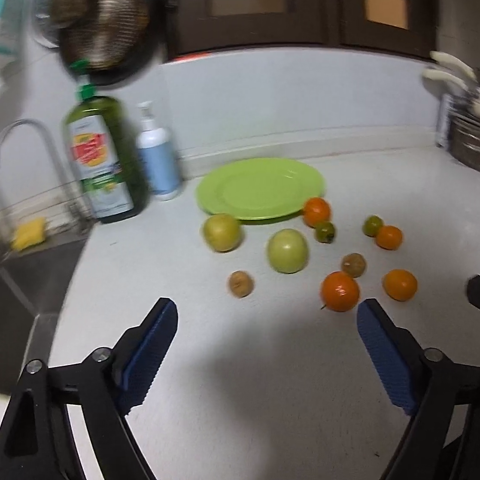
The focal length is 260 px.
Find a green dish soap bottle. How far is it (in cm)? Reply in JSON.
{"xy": [109, 172], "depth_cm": 37.0}
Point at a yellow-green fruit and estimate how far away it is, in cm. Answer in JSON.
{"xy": [221, 230], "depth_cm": 31.8}
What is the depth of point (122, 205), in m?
0.410
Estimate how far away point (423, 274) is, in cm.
28.2
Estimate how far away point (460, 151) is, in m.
0.545
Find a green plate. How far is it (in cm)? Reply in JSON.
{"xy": [256, 188], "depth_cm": 46.8}
